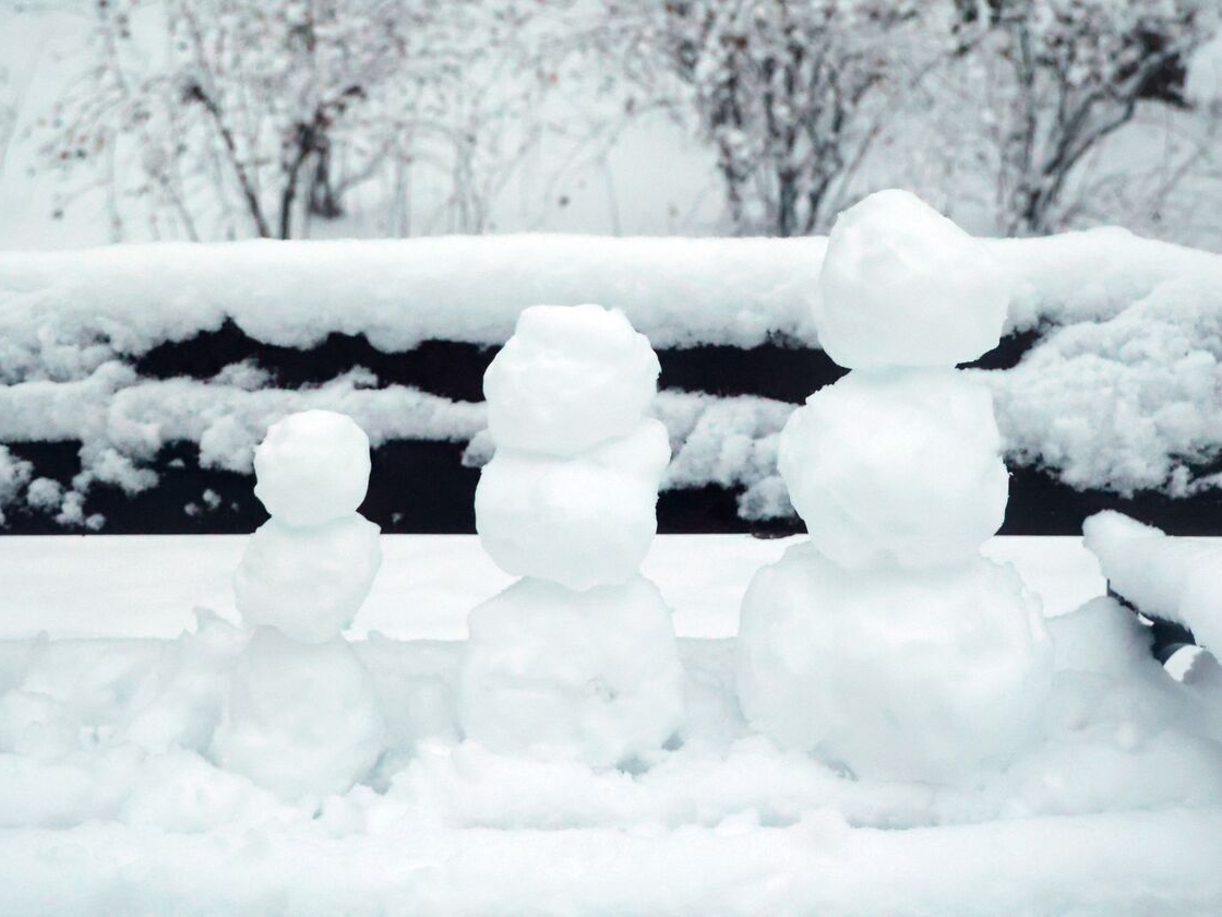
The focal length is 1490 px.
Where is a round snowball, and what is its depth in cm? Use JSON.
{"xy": [894, 666], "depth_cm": 102.4}
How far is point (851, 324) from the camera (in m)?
1.034
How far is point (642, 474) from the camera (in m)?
1.087
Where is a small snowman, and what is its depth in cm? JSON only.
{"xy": [303, 615], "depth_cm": 106.1}
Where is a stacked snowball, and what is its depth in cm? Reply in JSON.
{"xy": [899, 521], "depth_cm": 101.8}
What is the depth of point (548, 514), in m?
1.050
